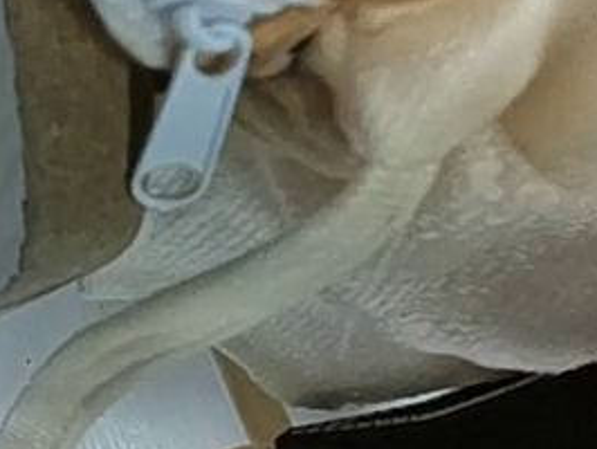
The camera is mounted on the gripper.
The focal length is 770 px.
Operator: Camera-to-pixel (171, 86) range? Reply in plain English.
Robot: I'd estimate 0.063 metres.
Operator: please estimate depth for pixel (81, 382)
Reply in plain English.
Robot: Its depth is about 0.104 metres.
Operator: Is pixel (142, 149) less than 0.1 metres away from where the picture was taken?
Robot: yes
